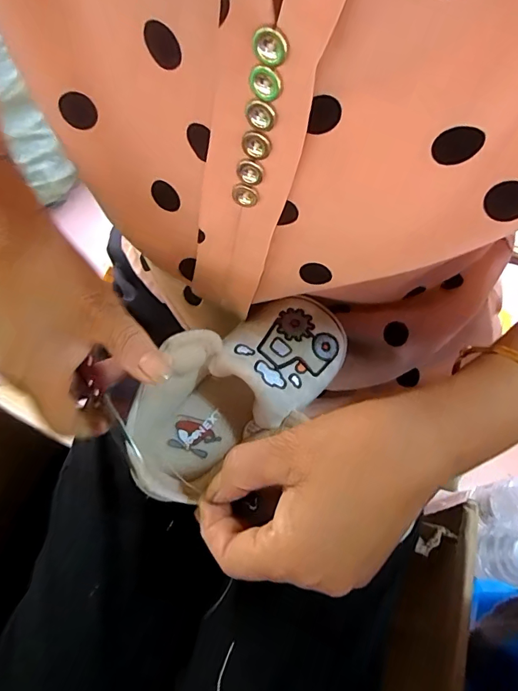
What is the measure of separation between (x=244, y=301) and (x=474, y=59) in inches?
6.54

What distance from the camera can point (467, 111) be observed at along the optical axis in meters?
0.150

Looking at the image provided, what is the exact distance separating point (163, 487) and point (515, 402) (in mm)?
182

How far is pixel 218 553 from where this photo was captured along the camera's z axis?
21.2 cm

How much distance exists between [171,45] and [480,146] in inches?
4.99

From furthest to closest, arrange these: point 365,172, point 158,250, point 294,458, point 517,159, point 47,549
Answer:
point 47,549, point 158,250, point 294,458, point 365,172, point 517,159

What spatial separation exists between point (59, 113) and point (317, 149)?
13.5 cm

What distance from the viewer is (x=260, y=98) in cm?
16.1

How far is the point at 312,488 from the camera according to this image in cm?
19.1

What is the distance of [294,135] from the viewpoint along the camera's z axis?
0.171 metres

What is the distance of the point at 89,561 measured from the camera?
0.271 m

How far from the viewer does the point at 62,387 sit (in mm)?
235

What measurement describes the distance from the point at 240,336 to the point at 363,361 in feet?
0.308

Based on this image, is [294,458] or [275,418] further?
[275,418]

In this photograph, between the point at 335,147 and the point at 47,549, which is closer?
the point at 335,147

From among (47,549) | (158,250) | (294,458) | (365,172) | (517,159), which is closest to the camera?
(517,159)

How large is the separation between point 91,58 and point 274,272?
0.130m

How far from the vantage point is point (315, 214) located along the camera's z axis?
8.07 inches

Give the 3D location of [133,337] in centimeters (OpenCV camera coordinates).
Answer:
(-6.2, -0.4, 22.6)

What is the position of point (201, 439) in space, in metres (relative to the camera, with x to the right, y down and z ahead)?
(-0.035, 0.058, 0.282)

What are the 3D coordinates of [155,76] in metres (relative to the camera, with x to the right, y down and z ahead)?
(-0.044, -0.115, 0.190)

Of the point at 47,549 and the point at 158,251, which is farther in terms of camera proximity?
the point at 47,549

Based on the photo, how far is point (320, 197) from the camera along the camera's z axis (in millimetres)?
197
